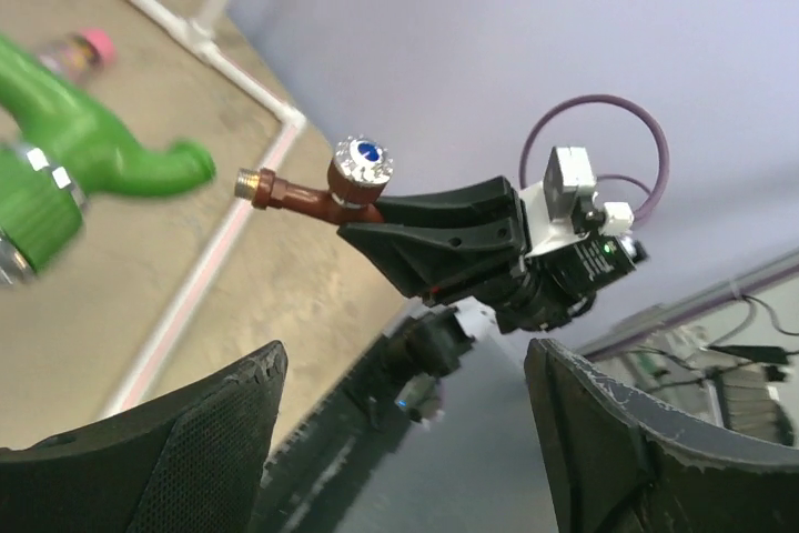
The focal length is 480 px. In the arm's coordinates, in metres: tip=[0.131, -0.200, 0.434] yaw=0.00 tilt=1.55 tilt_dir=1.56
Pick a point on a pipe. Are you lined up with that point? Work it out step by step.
Pipe: at (150, 361)
Where the gripper would land, going straight down: below the picture
Gap right in the picture ≈ -0.014 m
Gap up in the picture ≈ 0.167 m
Picture right, in the arm's axes = (cos(yaw), sin(yaw)) = (cos(0.00), sin(0.00)) = (1.000, 0.000)
Picture up, in the arm's axes = (-sin(yaw), cos(yaw)) = (0.000, 1.000)
Move = gap right * picture right + gap up * picture up = -0.014 * (1.000, 0.000) + 0.167 * (0.000, 1.000) = (-0.014, 0.167) m
New position = tip + move = (0.131, -0.200) + (-0.014, 0.167) = (0.117, -0.033) m
Distance to move = sqrt((-0.014)^2 + 0.167^2) = 0.168 m
Lined up (within 0.02 m)? 0.168 >= 0.02, so no
